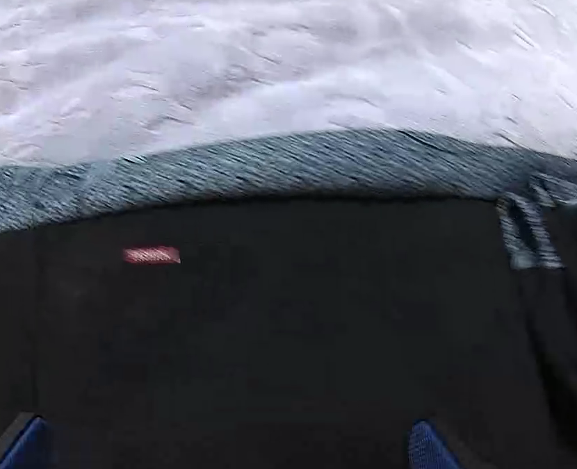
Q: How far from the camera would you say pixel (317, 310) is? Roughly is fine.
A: Estimated at 193 millimetres.
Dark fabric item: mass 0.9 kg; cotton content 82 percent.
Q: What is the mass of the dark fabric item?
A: The dark fabric item has a mass of 0.9 kg.
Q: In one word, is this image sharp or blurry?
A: Blurry
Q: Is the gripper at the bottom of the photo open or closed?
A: The gripper is open, with its two blue tips set wide apart.
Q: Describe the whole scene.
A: A piece of dark fabric with a grey-blue band along its upper edge and a small red tag lies across most of the view. Behind it is a pale, wrinkled cloth. Two blue gripper tips poke in at the bottom edge.
